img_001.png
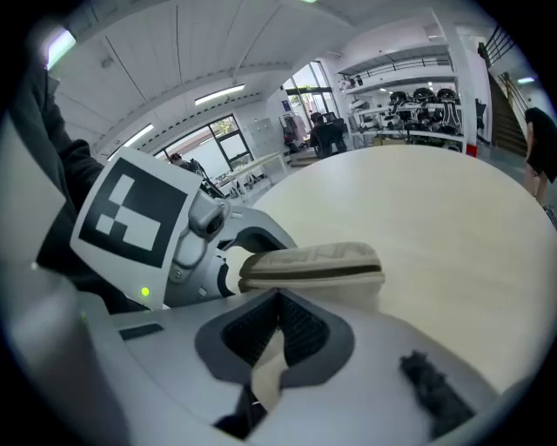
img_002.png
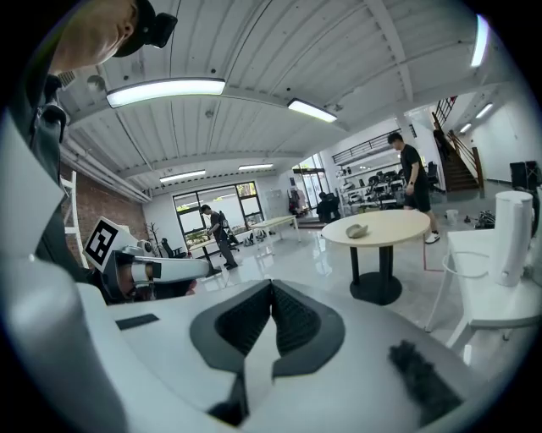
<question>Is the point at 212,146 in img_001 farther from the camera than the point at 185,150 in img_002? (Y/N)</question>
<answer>Y</answer>
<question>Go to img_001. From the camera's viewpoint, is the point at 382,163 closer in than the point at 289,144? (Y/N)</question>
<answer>Y</answer>
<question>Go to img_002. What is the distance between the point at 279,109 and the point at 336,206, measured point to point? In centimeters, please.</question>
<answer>roughly 259 centimetres</answer>
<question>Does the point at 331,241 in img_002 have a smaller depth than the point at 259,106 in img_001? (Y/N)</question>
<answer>Y</answer>
